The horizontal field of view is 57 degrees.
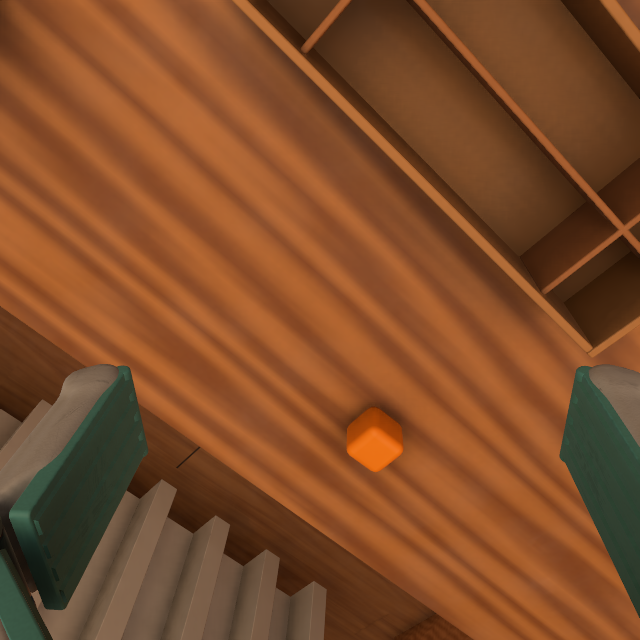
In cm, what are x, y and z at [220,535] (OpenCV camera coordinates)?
(-20.4, 44.2, 121.8)

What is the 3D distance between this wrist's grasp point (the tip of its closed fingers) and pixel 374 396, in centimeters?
21.5

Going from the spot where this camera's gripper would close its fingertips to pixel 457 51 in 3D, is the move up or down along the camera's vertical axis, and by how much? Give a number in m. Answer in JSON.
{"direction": "up", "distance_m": 0.121}

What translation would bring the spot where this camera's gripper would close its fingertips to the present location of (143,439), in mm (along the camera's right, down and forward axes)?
(-48, 8, 4)

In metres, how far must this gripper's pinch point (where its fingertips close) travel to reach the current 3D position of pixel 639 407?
0.058

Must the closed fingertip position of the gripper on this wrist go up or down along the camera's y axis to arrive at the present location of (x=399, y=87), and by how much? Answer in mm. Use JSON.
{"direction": "up", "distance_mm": 123}

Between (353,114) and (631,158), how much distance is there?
0.450 feet

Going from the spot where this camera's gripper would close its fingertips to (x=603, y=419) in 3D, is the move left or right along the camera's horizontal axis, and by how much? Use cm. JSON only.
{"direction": "right", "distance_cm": 4.7}

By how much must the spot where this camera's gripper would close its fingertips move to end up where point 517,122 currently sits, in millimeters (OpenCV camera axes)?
(78, -105, 119)

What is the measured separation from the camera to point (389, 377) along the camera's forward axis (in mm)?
340

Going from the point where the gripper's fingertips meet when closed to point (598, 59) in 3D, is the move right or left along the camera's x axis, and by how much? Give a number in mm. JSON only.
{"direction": "right", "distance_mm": 112}

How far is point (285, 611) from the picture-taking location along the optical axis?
1318mm

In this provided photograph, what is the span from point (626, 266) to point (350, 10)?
17.4cm

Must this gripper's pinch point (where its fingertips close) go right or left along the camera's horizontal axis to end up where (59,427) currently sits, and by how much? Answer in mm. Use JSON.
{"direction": "left", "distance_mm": 55}

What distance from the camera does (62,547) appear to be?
104mm

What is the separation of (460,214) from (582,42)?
0.091 metres

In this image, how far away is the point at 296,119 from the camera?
0.902 feet

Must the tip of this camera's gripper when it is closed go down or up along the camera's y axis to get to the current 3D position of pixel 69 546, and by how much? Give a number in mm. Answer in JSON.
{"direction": "down", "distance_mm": 20}

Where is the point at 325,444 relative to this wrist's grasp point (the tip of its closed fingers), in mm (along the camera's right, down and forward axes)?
(-3, 57, 232)

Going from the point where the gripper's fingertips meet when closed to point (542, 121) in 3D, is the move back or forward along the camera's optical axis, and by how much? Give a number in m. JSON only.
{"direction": "forward", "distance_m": 0.130}
